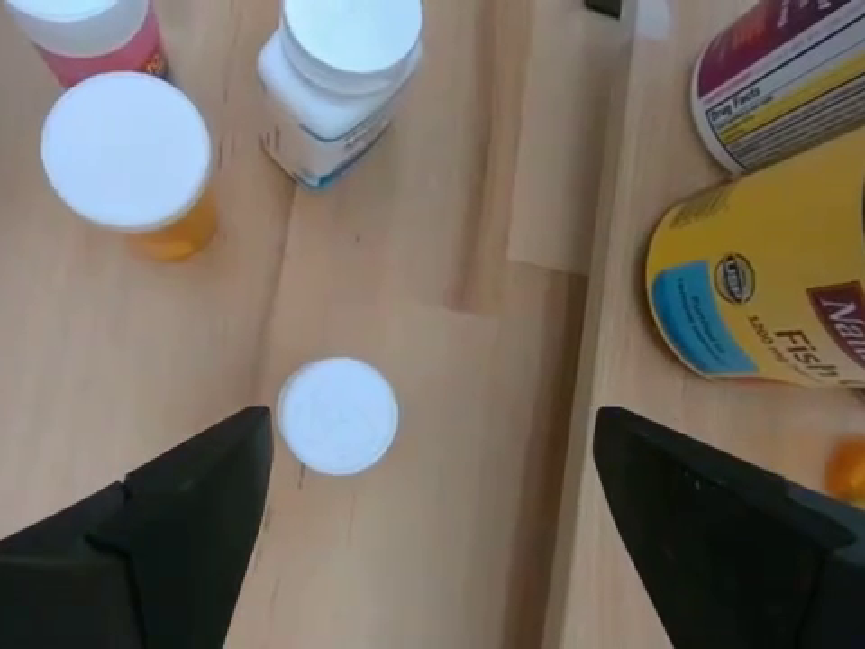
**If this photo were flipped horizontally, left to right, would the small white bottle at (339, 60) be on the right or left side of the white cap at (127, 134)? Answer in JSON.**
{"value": "left"}

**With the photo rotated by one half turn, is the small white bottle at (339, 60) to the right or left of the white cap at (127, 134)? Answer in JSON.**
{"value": "left"}

